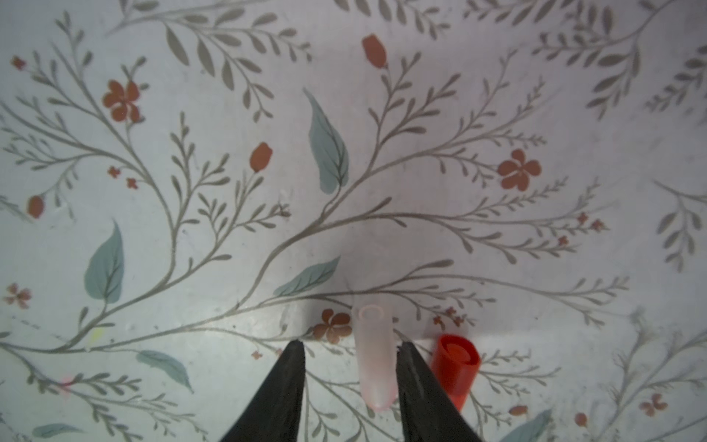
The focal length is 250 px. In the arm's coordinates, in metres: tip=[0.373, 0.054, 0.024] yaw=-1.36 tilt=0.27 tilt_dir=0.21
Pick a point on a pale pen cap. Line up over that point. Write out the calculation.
Pale pen cap: at (375, 360)
Where the gripper would land: (348, 338)
Offset right in the picture ≈ 0.010 m
Offset up in the picture ≈ -0.004 m
Picture right, in the arm's axes = (cos(yaw), sin(yaw)) = (cos(-1.36), sin(-1.36)) = (0.209, -0.978)
Picture up, in the arm's axes = (-sin(yaw), cos(yaw)) = (0.978, 0.209)
Move = offset right × picture right + offset up × picture up = 0.010 × (0.209, -0.978) + (-0.004) × (0.978, 0.209) = (-0.002, -0.011) m
New position = tip + move = (0.373, 0.054) + (-0.002, -0.011) = (0.371, 0.043) m
Length of the move = √((-0.002)² + (-0.011)²) = 0.011 m
Lined up to begin with (within 0.02 m)? 0.011 < 0.02, so yes
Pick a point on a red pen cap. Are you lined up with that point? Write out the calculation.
Red pen cap: at (455, 367)
Where the gripper would land: (348, 338)
Offset right in the picture ≈ 0.040 m
Offset up in the picture ≈ -0.001 m
Picture right, in the arm's axes = (cos(yaw), sin(yaw)) = (cos(-1.36), sin(-1.36)) = (0.209, -0.978)
Picture up, in the arm's axes = (-sin(yaw), cos(yaw)) = (0.978, 0.209)
Move = offset right × picture right + offset up × picture up = 0.040 × (0.209, -0.978) + (-0.001) × (0.978, 0.209) = (0.007, -0.039) m
New position = tip + move = (0.373, 0.054) + (0.007, -0.039) = (0.380, 0.015) m
Length of the move = √(0.007² + (-0.039)²) = 0.040 m
Lined up (within 0.02 m)? 0.040 ≥ 0.02, so no
